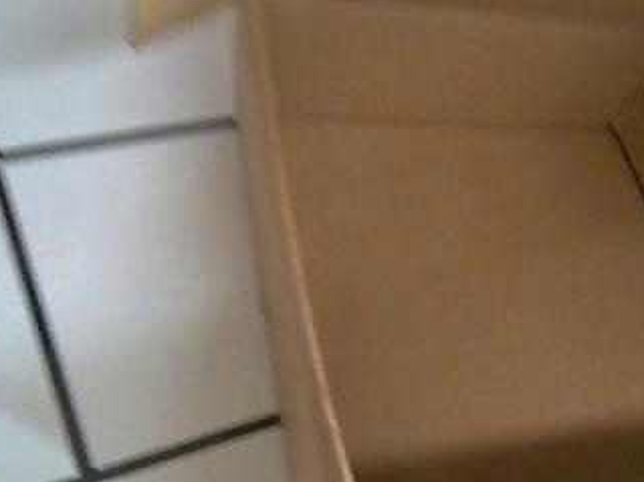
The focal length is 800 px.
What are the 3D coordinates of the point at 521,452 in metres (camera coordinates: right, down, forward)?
(0.058, 0.062, 0.223)

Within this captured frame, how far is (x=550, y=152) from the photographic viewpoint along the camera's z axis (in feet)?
0.949

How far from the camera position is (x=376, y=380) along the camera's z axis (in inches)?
8.96

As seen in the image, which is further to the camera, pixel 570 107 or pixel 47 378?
pixel 570 107

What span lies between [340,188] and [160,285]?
66mm

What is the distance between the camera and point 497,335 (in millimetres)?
244

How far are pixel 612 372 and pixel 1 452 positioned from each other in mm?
176

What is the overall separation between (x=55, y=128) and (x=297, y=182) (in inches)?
2.89

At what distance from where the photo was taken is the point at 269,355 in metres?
0.226

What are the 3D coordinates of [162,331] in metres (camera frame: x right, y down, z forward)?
(-0.043, 0.025, 0.224)

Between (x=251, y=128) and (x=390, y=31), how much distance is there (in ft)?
0.166

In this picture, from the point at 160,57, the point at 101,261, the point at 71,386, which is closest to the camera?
the point at 71,386

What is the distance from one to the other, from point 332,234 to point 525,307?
0.217ft

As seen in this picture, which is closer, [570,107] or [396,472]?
[396,472]

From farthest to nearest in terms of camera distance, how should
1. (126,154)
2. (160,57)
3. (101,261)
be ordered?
1. (160,57)
2. (126,154)
3. (101,261)

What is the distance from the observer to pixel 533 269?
260 millimetres

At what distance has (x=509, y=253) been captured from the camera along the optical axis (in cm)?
26.2

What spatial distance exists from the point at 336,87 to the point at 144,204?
6.9 centimetres

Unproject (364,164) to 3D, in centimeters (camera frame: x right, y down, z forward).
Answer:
(1.4, -2.5, 26.8)

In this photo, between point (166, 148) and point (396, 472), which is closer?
point (396, 472)

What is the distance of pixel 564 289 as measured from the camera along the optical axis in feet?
0.847

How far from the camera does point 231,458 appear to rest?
20.8 centimetres

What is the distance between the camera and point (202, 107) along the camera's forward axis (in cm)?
27.0
